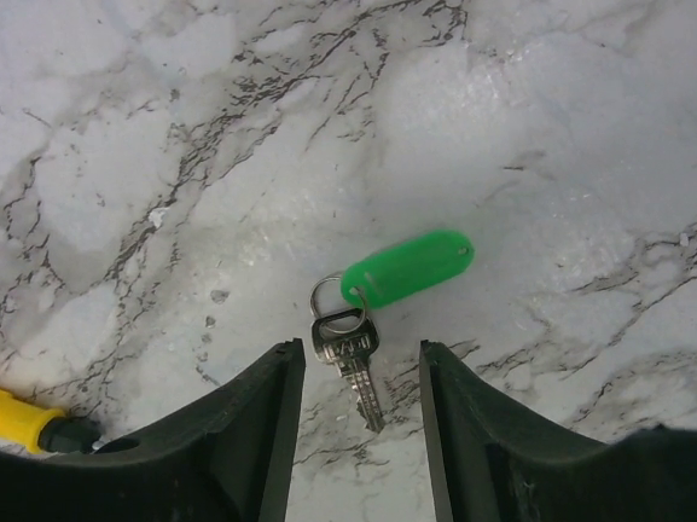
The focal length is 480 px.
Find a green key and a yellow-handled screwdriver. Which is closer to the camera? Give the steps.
Green key: at (431, 259), depth ≈ 16.2 cm
Yellow-handled screwdriver: at (40, 429), depth ≈ 19.3 cm
Depths: 16.2 < 19.3
Closer: green key
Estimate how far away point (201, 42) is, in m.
0.162
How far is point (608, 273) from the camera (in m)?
0.166
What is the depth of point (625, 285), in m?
0.166
